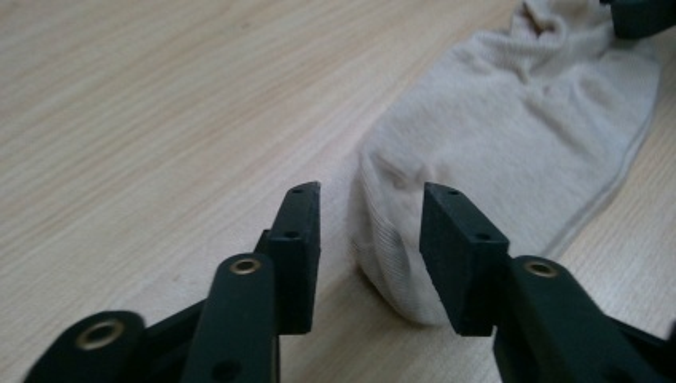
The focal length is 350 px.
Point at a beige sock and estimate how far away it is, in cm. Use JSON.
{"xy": [517, 126], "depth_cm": 16.2}
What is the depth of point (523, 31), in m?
0.197
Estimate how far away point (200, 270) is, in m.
0.132
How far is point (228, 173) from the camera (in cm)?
15.3
